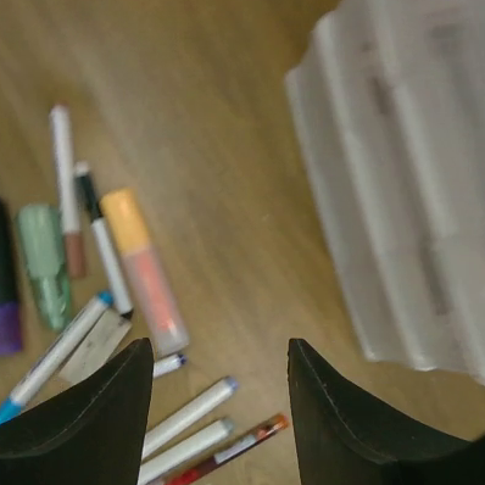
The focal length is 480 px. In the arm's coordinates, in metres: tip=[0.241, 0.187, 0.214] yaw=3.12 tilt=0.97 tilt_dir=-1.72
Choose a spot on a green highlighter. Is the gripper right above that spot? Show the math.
Green highlighter: at (38, 228)
Where the gripper would land: (178, 337)
Error right in the image ≈ -0.094 m
Error up in the image ≈ 0.073 m
Image right, in the arm's axes = (cos(yaw), sin(yaw)) = (cos(3.12), sin(3.12)) = (-1.000, 0.022)
Image up, in the arm's axes = (-sin(yaw), cos(yaw)) = (-0.022, -1.000)
Move = error right * image right + error up * image up = -0.094 * (-1.000, 0.022) + 0.073 * (-0.022, -1.000) = (0.092, -0.075) m
Target = tip + move = (0.241, 0.187) + (0.092, -0.075) = (0.333, 0.112) m
Length of the move = sqrt(0.092^2 + (-0.075)^2) = 0.119 m
Lined up (within 0.02 m)? 0.119 >= 0.02, so no
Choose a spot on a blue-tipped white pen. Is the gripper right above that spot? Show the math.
Blue-tipped white pen: at (73, 333)
Where the gripper would land: (178, 337)
Error right in the image ≈ -0.070 m
Error up in the image ≈ 0.003 m
Image right, in the arm's axes = (cos(yaw), sin(yaw)) = (cos(3.12), sin(3.12)) = (-1.000, 0.022)
Image up, in the arm's axes = (-sin(yaw), cos(yaw)) = (-0.022, -1.000)
Move = error right * image right + error up * image up = -0.070 * (-1.000, 0.022) + 0.003 * (-0.022, -1.000) = (0.070, -0.005) m
Target = tip + move = (0.241, 0.187) + (0.070, -0.005) = (0.311, 0.182) m
Length of the move = sqrt(0.070^2 + (-0.005)^2) = 0.070 m
Lined up (within 0.02 m)? 0.070 >= 0.02, so no
